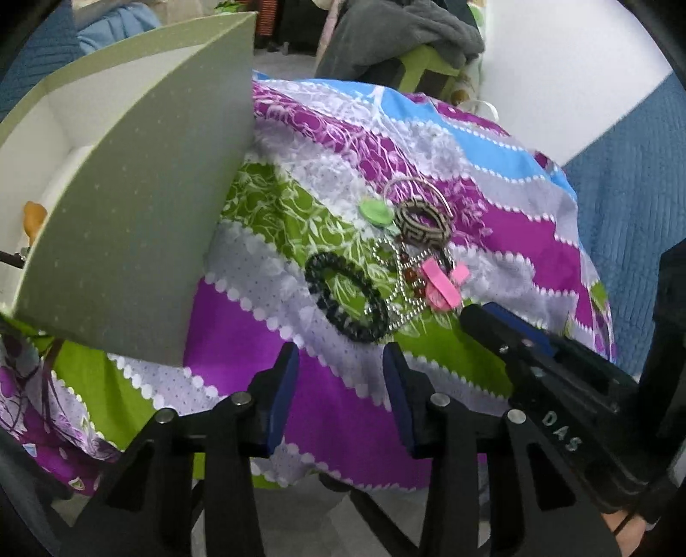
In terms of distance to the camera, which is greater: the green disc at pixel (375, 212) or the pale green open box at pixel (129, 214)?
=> The green disc
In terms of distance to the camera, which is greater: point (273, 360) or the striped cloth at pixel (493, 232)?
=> The striped cloth at pixel (493, 232)
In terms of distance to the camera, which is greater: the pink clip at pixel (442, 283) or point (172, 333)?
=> The pink clip at pixel (442, 283)
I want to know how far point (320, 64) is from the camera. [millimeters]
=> 601 millimeters
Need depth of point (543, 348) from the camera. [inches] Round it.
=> 4 inches
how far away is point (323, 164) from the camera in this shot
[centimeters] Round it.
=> 17 centimeters
